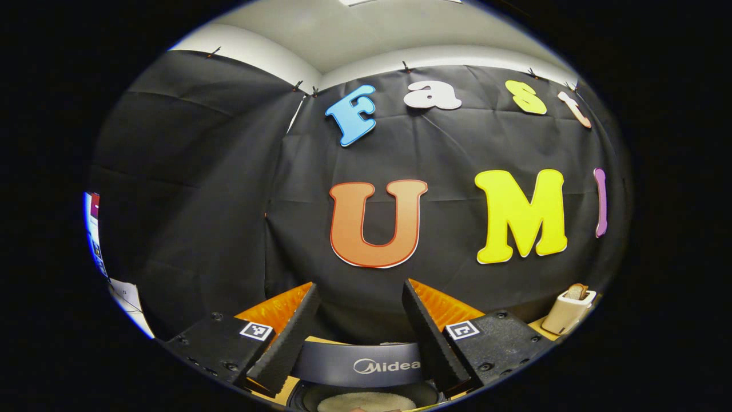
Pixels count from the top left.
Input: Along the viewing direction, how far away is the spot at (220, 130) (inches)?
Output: approx. 19.1 inches
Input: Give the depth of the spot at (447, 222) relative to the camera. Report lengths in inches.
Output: approx. 17.6 inches
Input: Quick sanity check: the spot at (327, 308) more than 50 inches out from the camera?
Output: no
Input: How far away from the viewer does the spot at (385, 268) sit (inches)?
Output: approx. 18.4 inches
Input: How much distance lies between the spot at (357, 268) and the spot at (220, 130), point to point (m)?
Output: approx. 0.783 metres
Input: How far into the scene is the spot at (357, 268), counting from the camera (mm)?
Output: approx. 492 millimetres
